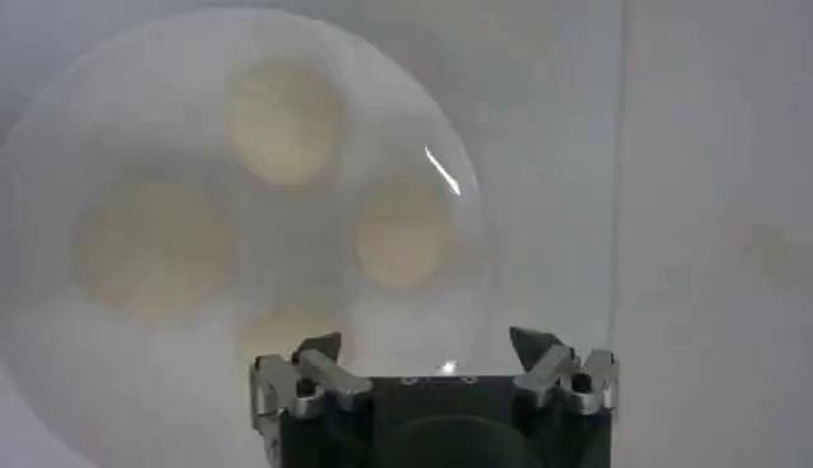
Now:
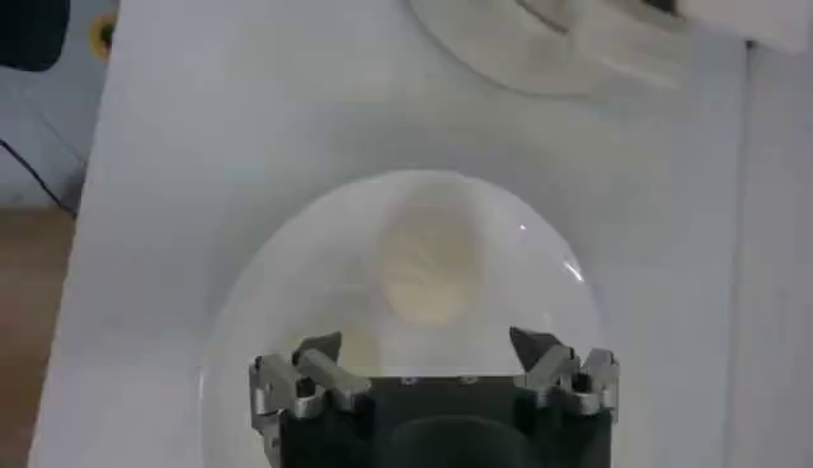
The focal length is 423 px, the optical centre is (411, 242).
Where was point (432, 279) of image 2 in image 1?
[293, 139]
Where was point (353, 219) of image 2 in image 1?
[188, 60]
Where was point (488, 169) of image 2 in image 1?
[355, 28]
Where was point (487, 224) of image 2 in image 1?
[352, 81]
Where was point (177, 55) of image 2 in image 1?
out of view
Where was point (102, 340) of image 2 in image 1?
out of view
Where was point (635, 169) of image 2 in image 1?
[516, 46]
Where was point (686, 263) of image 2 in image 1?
[569, 145]
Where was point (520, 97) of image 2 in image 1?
out of view
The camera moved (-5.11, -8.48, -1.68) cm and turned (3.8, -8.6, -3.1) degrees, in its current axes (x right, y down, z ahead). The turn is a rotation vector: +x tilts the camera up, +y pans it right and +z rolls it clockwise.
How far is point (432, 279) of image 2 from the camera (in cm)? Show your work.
Same point in image 1: (293, 139)
Lens distortion: small
Corrected for the turn = (293, 139) rotated by (-3.8, 8.6, 3.1) degrees = (365, 167)
Parallax in y = 167 - 279 = -112 px
Pixels from centre = 167 - 242 = -75 px
Depth = (focal length * move down - pixels from centre * move ahead) / parallax = (423 * (-8.48) - (-75) * (-1.68)) / (-112) = (-3587.04 - 126) / (-112) = -3713.04 / (-112) = 33.2 cm
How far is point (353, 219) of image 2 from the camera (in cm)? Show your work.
Same point in image 1: (188, 60)
Lens distortion: small
Corrected for the turn = (188, 60) rotated by (-3.8, 8.6, 3.1) degrees = (276, 93)
Parallax in y = 93 - 219 = -126 px
Pixels from centre = 93 - 242 = -149 px
Depth = (focal length * move down - pixels from centre * move ahead) / parallax = (423 * (-8.48) - (-149) * (-1.68)) / (-126) = (-3587.04 - 250.32) / (-126) = -3837.36 / (-126) = 30.5 cm
